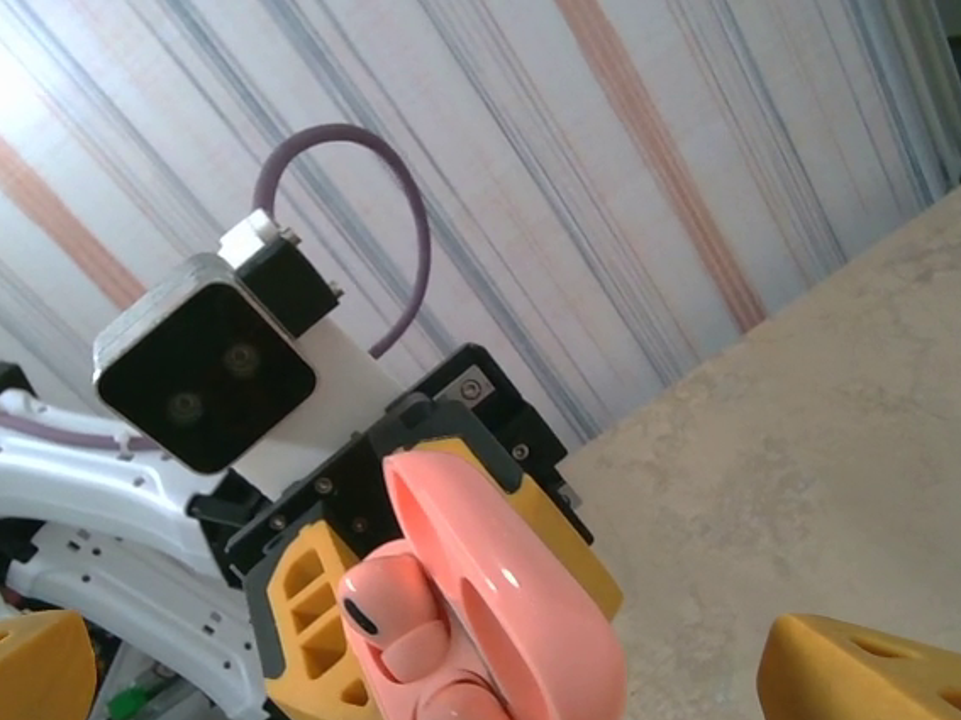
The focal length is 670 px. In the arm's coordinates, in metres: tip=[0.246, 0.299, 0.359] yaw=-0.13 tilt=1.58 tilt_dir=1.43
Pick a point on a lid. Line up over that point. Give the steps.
Lid: at (517, 576)
Spot straight below the gripper: (455, 676)
Offset right in the image ≈ 0.017 m
Offset up in the image ≈ -0.002 m
Image right, in the arm's axes = (cos(yaw), sin(yaw)) = (cos(-0.13), sin(-0.13)) = (0.992, -0.130)
Image up, in the arm's axes = (-sin(yaw), cos(yaw)) = (0.130, 0.992)
Move = offset right × image right + offset up × image up = 0.017 × (0.992, -0.130) + (-0.002) × (0.130, 0.992) = (0.017, -0.004) m
New position = tip + move = (0.246, 0.299) + (0.017, -0.004) = (0.263, 0.295) m
Distance to move = √(0.017² + (-0.004)²) = 0.017 m
Lined up before moving (within 0.02 m)? 0.017 < 0.02, so yes
